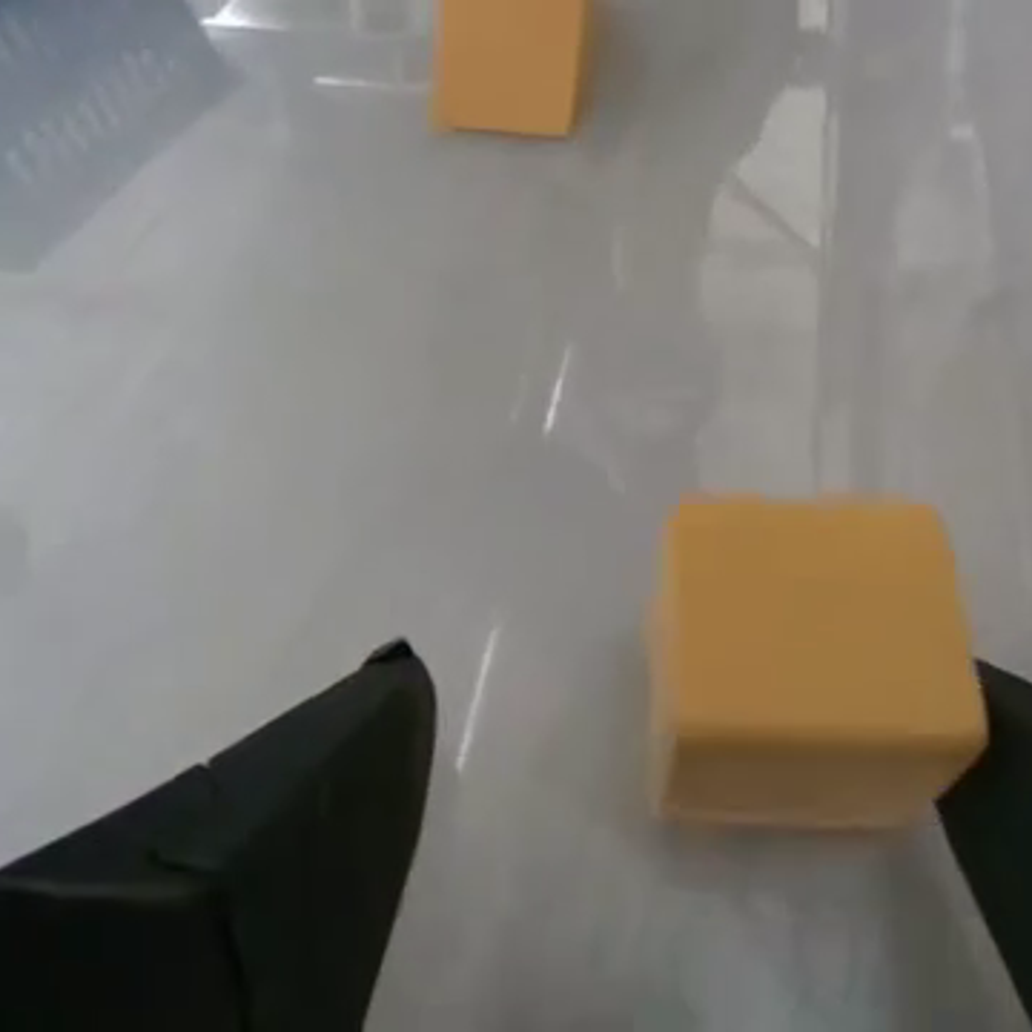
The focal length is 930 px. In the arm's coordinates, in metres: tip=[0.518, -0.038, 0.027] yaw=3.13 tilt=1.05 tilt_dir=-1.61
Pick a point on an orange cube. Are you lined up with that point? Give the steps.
Orange cube: pixel (801, 657)
Where the gripper would land if lowered straight down: (682, 686)
Gap right in the image ≈ 0.009 m
Gap up in the image ≈ -0.008 m (measured in the arm's xy plane; from this camera angle, the point appears above the landing spot)
Image right, in the arm's axes = (cos(yaw), sin(yaw)) = (cos(3.13), sin(3.13)) = (-1.000, 0.012)
Image up, in the arm's axes = (-sin(yaw), cos(yaw)) = (-0.012, -1.000)
Move = gap right × image right + gap up × image up = 0.009 × (-1.000, 0.012) + (-0.008) × (-0.012, -1.000) = (-0.009, 0.008) m
Target = tip + move = (0.518, -0.038) + (-0.009, 0.008) = (0.509, -0.030) m
Length of the move = √((-0.009)² + 0.008²) = 0.012 m
Lined up (within 0.02 m)? 0.012 < 0.02, so yes
